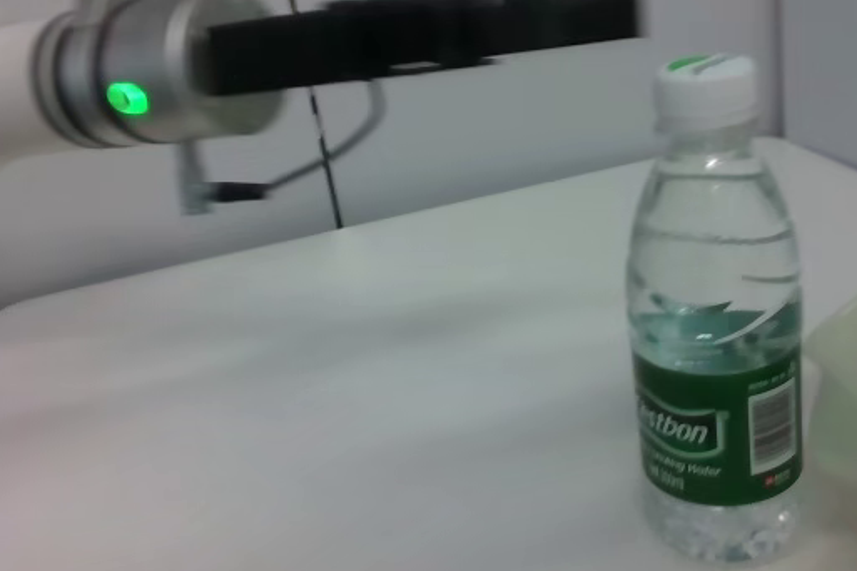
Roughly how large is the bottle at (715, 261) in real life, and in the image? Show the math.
True size ≈ 18.0 cm
Edges: (715, 55), (715, 561)
Size in the image = 561 - 55 = 506 px
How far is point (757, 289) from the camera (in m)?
0.327
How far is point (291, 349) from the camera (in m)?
0.573
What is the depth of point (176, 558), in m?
0.411
